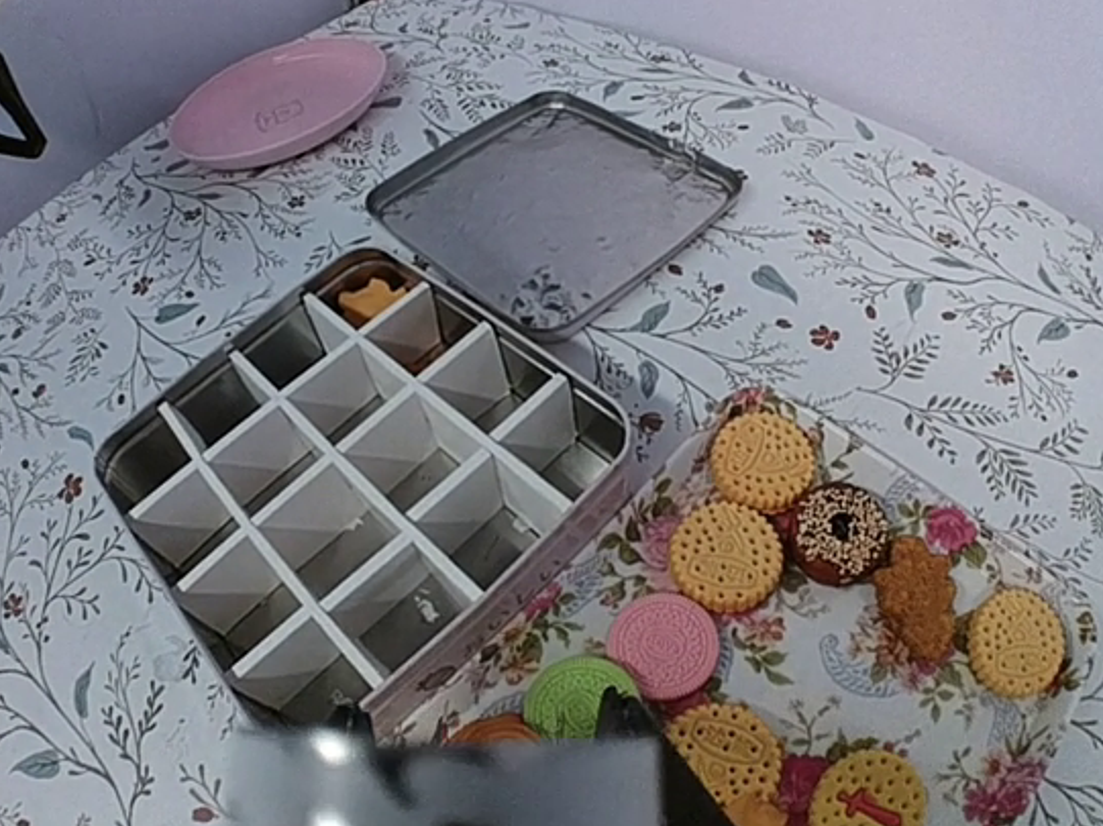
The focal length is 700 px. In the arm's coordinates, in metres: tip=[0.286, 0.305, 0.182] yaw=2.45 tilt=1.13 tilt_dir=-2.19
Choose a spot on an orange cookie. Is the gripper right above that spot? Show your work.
Orange cookie: at (726, 553)
Going straight down, the gripper lands at: (562, 803)
Gap right in the picture ≈ 0.073 m
Gap up in the picture ≈ 0.090 m
Picture right, in the arm's axes = (cos(yaw), sin(yaw)) = (cos(2.45), sin(2.45)) = (-0.770, 0.638)
Picture up, in the arm's axes = (-sin(yaw), cos(yaw)) = (-0.638, -0.770)
Move = gap right × picture right + gap up × picture up = 0.073 × (-0.770, 0.638) + 0.090 × (-0.638, -0.770) = (-0.114, -0.023) m
Goal = tip + move = (0.286, 0.305) + (-0.114, -0.023) = (0.172, 0.282) m
Distance to move = √((-0.114)² + (-0.023)²) = 0.116 m
Lined up (within 0.02 m)? 0.116 ≥ 0.02, so no
